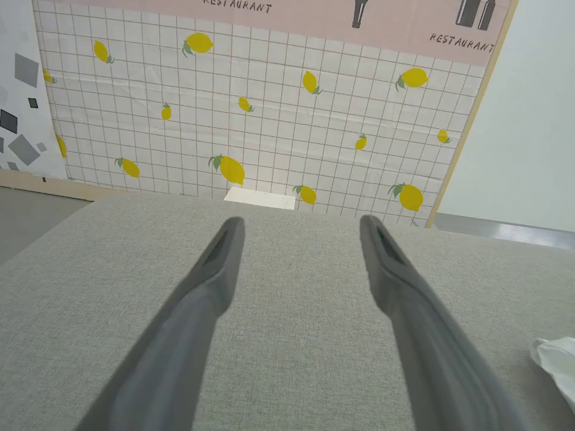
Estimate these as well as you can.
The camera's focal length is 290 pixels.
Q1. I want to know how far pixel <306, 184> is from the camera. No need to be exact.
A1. 93 cm

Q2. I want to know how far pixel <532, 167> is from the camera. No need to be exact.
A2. 103 cm

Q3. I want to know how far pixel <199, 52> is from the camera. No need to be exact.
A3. 76 cm

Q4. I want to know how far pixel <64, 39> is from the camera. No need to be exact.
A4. 76 cm

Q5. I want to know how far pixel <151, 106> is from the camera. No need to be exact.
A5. 84 cm

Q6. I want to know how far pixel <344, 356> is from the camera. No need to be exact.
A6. 24 cm

